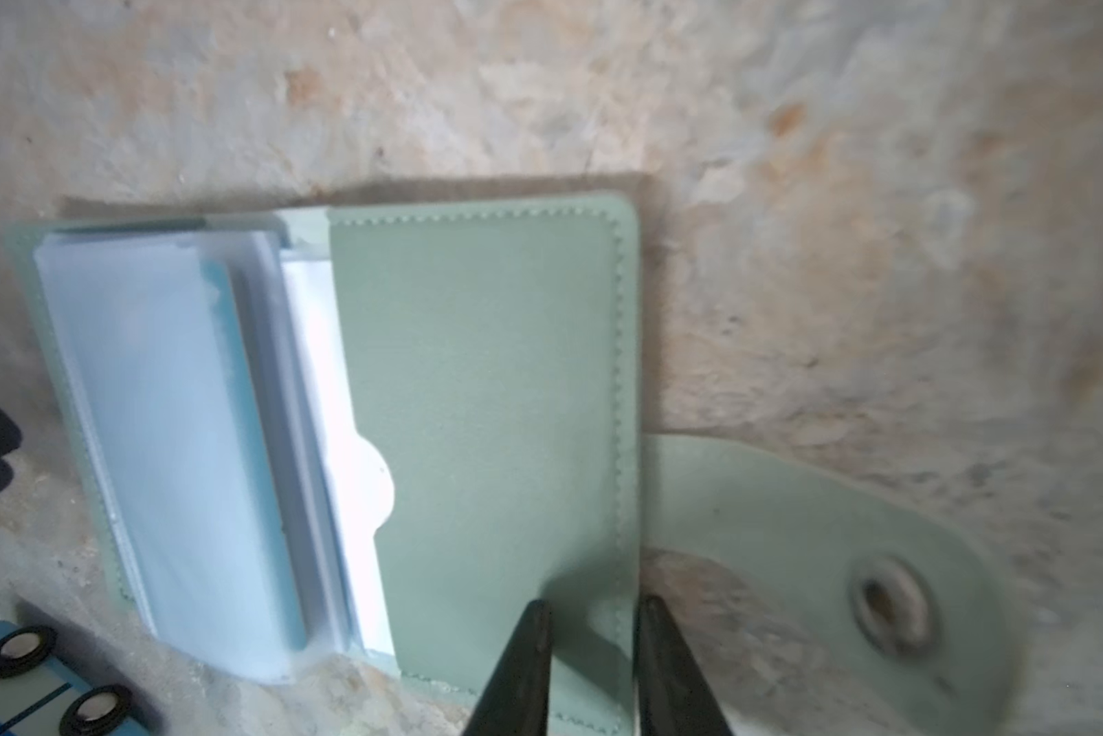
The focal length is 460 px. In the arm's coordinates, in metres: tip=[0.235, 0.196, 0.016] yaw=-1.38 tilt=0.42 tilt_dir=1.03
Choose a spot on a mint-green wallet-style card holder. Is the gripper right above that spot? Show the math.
Mint-green wallet-style card holder: pixel (488, 331)
Where the gripper would land: (581, 627)
Error right in the image ≈ -0.018 m
Error up in the image ≈ 0.056 m
Image right, in the arm's axes = (cos(yaw), sin(yaw)) = (cos(-1.38), sin(-1.38)) = (0.190, -0.982)
Image up, in the arm's axes = (-sin(yaw), cos(yaw)) = (0.982, 0.190)
Move = error right · image right + error up · image up = -0.018 · (0.190, -0.982) + 0.056 · (0.982, 0.190) = (0.052, 0.028) m
Target = tip + move = (0.235, 0.196) + (0.052, 0.028) = (0.287, 0.224) m
Distance to move = √(0.052² + 0.028²) = 0.059 m
Lined up (within 0.02 m)? 0.059 ≥ 0.02, so no
